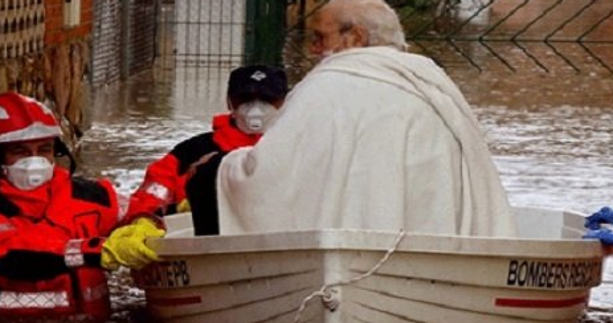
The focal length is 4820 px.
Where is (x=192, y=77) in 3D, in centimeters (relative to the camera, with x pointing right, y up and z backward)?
(-90, 66, -3802)

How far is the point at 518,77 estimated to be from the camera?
127 feet

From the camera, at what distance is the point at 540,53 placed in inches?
1650

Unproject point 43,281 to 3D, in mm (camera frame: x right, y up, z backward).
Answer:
(-993, -452, -18185)

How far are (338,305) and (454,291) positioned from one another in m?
0.59

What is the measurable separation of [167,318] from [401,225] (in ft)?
4.86

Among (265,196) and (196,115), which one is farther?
(196,115)

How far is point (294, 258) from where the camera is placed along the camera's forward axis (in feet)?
53.6

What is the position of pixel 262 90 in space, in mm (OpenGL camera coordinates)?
(-182, 296, -20121)

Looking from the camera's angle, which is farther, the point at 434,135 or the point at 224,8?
the point at 224,8

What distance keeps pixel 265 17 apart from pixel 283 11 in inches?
10.4

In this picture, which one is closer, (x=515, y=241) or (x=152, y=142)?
(x=515, y=241)

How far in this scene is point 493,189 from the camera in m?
17.5

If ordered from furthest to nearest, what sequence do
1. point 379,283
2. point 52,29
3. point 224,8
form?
1. point 224,8
2. point 52,29
3. point 379,283

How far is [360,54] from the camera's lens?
1722 centimetres

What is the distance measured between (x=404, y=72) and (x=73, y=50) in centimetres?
1231

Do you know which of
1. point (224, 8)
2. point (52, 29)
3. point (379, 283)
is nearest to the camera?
point (379, 283)

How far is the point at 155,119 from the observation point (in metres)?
32.5

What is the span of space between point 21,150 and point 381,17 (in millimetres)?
1569

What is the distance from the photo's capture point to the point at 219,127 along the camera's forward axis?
20.4 metres

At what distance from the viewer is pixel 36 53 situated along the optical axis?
27.8 metres

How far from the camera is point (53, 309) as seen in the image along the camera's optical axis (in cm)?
1832

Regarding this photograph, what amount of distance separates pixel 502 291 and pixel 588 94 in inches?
764
